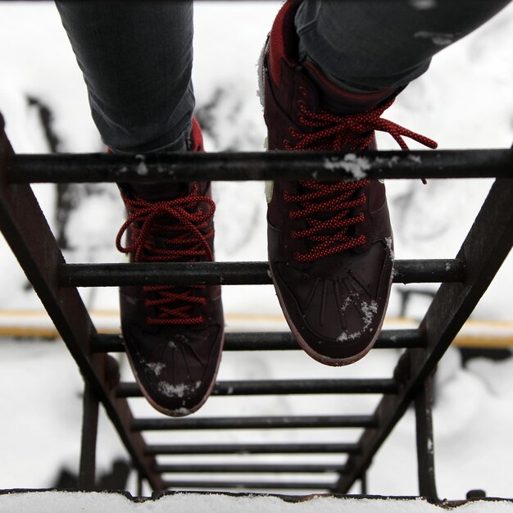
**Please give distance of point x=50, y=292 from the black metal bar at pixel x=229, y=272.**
15.8 centimeters

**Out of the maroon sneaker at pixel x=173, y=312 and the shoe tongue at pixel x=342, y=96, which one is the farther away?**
the maroon sneaker

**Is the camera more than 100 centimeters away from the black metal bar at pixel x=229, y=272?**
nope

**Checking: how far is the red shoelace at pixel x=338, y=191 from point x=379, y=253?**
7.9 centimeters

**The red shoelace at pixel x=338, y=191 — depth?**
83.4 centimeters

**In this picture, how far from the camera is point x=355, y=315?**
85.6 centimeters

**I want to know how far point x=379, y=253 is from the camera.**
87.5 centimeters

